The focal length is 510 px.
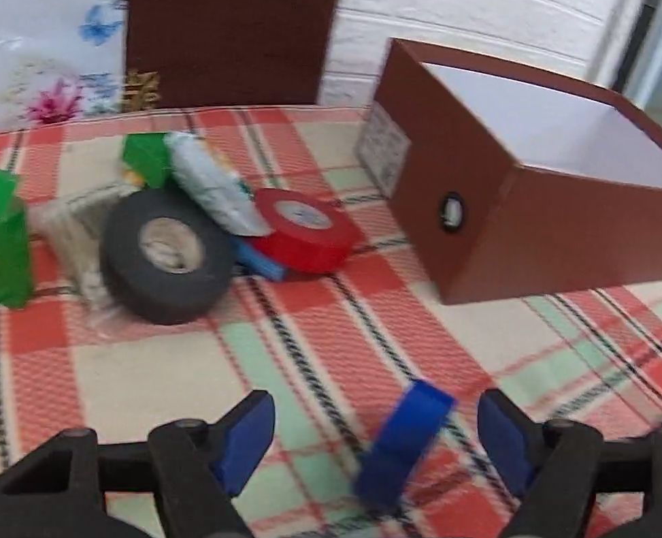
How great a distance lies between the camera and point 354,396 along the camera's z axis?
24.4 centimetres

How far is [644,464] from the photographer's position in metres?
0.077

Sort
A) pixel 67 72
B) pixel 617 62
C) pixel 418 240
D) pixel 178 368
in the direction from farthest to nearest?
pixel 617 62 → pixel 67 72 → pixel 418 240 → pixel 178 368

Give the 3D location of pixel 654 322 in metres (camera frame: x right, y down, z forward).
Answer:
(0.257, 0.042, 0.345)

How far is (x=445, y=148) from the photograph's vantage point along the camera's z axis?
300 millimetres

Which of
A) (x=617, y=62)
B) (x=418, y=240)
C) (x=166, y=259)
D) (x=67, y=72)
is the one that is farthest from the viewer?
(x=617, y=62)

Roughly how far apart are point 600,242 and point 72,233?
0.334 m

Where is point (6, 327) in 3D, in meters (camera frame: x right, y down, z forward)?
(-0.169, 0.028, 0.223)

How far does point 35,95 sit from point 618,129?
0.577 meters

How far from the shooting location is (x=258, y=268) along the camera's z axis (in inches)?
11.68

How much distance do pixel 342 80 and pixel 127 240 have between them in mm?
376

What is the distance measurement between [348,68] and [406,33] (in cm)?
8.2

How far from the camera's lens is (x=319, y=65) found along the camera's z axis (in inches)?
19.34

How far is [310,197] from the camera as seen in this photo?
0.370 meters

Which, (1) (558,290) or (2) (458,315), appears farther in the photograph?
(1) (558,290)

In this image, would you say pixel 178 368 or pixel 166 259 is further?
pixel 166 259

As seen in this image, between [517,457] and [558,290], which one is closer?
[517,457]

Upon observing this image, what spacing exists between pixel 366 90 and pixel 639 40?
531 mm

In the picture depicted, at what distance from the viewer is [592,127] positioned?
46.9 cm

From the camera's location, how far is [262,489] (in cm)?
19.5

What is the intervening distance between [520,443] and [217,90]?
1.463 ft

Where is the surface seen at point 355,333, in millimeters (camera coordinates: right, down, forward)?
(13, 35, 276)

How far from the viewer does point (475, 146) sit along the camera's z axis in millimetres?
272
